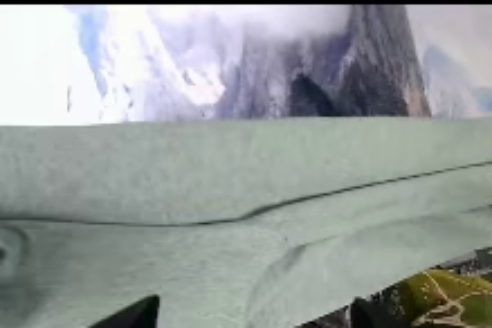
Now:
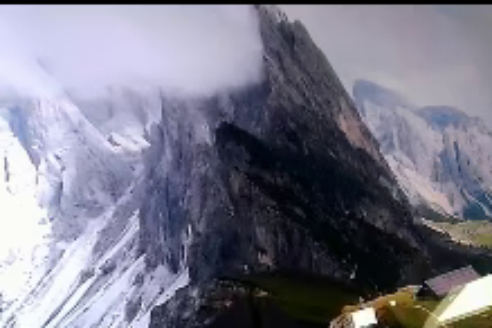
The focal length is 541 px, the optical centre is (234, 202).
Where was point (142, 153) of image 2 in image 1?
[215, 98]
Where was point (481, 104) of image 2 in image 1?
out of view
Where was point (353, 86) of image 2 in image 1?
[425, 52]
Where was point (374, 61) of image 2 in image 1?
[448, 27]
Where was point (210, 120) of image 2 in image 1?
[287, 68]
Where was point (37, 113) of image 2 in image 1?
[111, 29]
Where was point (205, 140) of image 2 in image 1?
[279, 92]
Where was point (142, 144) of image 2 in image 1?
[217, 87]
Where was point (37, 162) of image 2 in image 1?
[103, 91]
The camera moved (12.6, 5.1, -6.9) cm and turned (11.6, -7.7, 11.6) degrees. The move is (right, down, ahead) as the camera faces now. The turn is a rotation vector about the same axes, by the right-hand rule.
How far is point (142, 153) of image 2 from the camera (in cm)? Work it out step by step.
Same point in image 1: (215, 98)
Lens distortion: small
With the camera's turn undone = (215, 98) rotated by (-11.6, 7.7, -11.6) degrees = (278, 207)
Parallax in x = 278 - 142 = 136 px
Pixels from centre = 278 - 234 = 44 px
Depth = (focal length * move right - pixels from centre * move ahead) / parallax = (541 * 12.6 - 44 * (-6.9)) / 136 = (6816.6 - (-303.6)) / 136 = 7120.2 / 136 = 52.4 cm
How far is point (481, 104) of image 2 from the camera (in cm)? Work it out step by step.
Same point in image 1: out of view, so can't triangulate
Depth: about 80.6 cm
